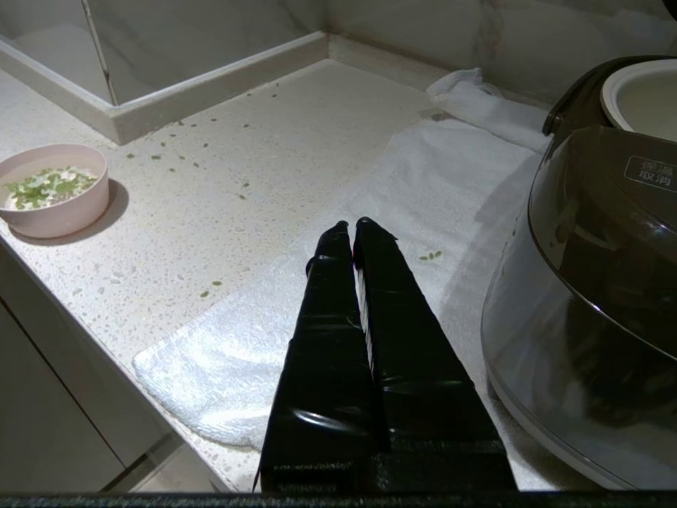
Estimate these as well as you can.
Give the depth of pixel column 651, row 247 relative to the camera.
7.4 inches
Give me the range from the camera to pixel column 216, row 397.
12.9 inches
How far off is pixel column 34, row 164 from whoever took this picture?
19.1 inches
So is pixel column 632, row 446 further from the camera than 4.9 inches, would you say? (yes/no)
Yes
